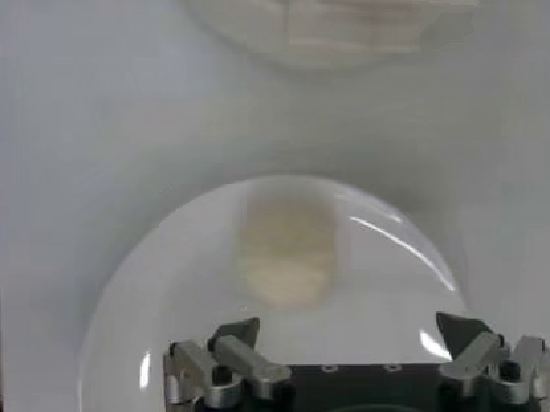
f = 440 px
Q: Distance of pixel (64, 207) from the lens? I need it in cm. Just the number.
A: 36.7
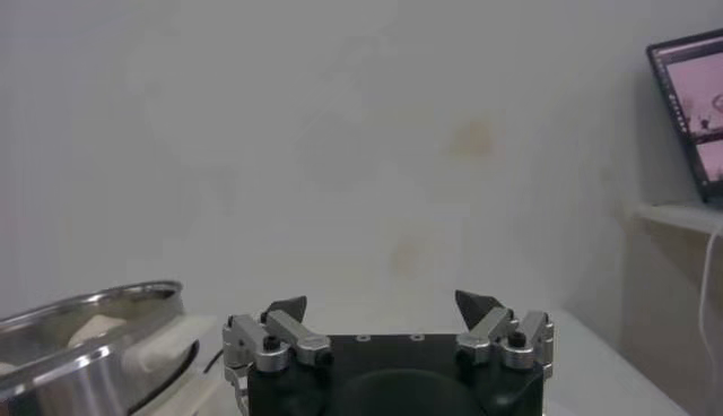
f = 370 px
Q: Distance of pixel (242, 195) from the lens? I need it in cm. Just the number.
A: 68.5
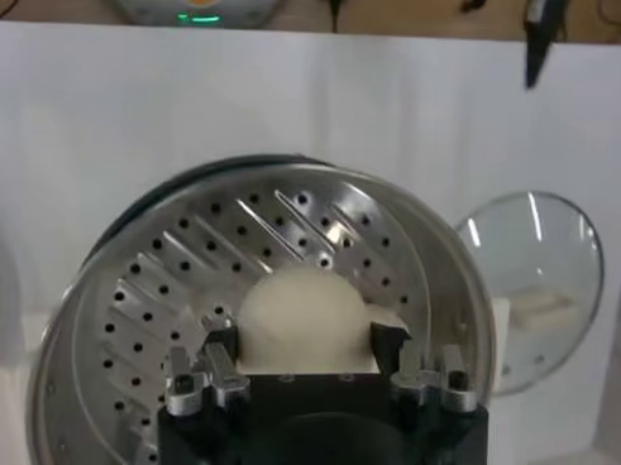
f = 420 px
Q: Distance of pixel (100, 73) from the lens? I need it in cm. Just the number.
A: 37.7
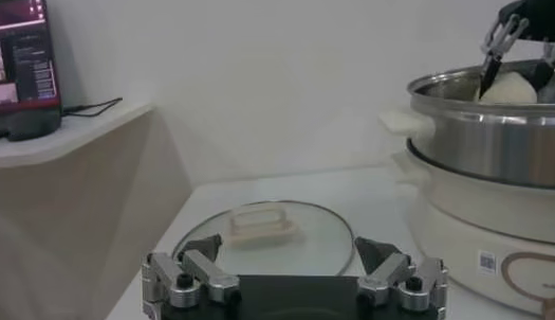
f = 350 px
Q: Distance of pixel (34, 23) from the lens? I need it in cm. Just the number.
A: 70.7
